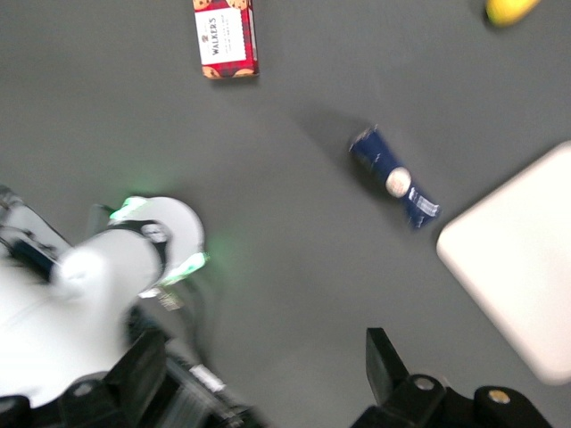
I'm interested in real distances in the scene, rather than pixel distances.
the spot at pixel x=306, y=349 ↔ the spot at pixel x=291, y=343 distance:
0.03 metres
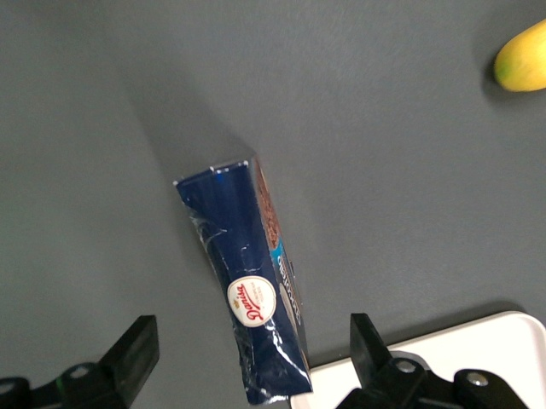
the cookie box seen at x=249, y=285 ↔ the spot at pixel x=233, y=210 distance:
0.04 metres
